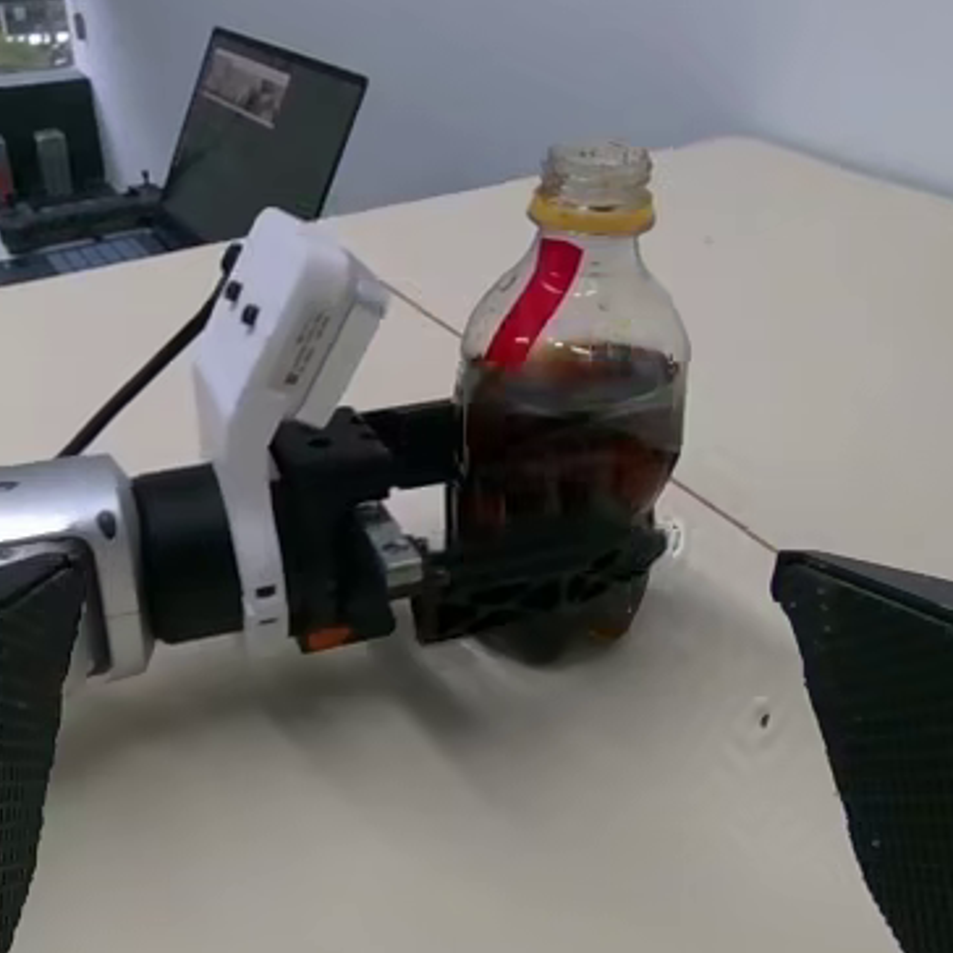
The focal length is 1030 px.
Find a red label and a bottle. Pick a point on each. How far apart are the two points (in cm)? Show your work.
Red label: at (543, 291), depth ≈ 26.6 cm
Bottle: at (574, 349), depth ≈ 26.2 cm
Gap across the image ≈ 1.7 cm
Depth gap = 26.6 - 26.2 = 0.4 cm
Straight-line distance = sqrt(gap across the image^2 + depth gap^2) = sqrt(1.7^2 + 0.4^2) = 1.7 cm
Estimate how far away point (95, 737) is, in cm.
29.7
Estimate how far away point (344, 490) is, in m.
0.26
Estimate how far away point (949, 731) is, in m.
0.08
